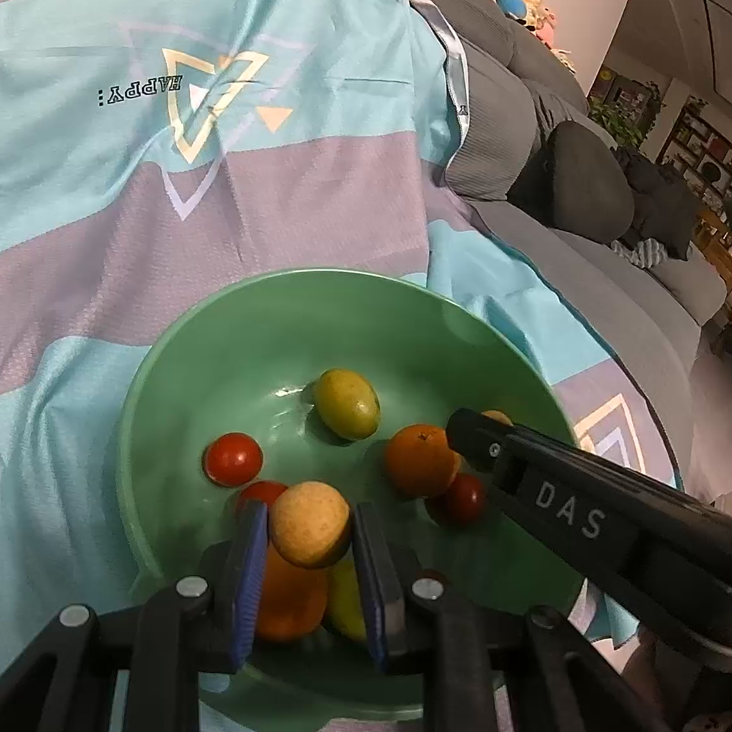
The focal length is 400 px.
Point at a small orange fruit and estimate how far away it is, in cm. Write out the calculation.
Position in the image: (421, 466)
Edges: (402, 428), (440, 495)
Apparent span = sqrt((440 - 402)^2 + (495 - 428)^2) = 77 px
Actual span: about 4.1 cm
Distance from the camera = focal length * actual span / apparent span = 400 * 4.1 / 77 = 21.3 cm
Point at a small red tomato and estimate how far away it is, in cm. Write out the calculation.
Position in the image: (233, 460)
Edges: (203, 459), (262, 459)
Apparent span = 262 - 203 = 59 px
Actual span: about 3.0 cm
Distance from the camera = focal length * actual span / apparent span = 400 * 3.0 / 59 = 20.3 cm
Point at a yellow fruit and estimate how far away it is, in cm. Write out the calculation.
Position in the image: (311, 512)
Edges: (309, 482), (309, 568)
Apparent span = 568 - 482 = 86 px
Actual span: about 2.5 cm
Distance from the camera = focal length * actual span / apparent span = 400 * 2.5 / 86 = 11.6 cm
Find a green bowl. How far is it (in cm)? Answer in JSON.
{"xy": [240, 362], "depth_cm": 20.1}
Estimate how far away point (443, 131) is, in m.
0.446
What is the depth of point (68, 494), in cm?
15.3
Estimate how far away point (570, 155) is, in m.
0.636
